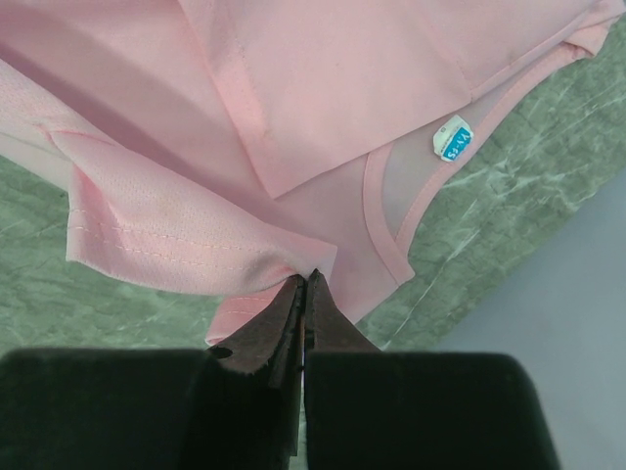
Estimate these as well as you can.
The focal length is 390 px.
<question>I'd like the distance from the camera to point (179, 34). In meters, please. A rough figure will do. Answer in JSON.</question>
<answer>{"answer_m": 0.18}</answer>
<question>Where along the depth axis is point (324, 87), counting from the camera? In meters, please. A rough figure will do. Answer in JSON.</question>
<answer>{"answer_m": 0.21}</answer>
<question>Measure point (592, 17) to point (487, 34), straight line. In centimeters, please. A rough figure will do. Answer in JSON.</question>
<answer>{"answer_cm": 7}</answer>
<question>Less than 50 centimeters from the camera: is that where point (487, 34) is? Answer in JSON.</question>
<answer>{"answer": true}</answer>
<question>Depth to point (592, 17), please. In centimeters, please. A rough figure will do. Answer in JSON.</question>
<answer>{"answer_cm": 23}</answer>
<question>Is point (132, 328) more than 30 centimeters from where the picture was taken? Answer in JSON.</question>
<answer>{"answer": false}</answer>
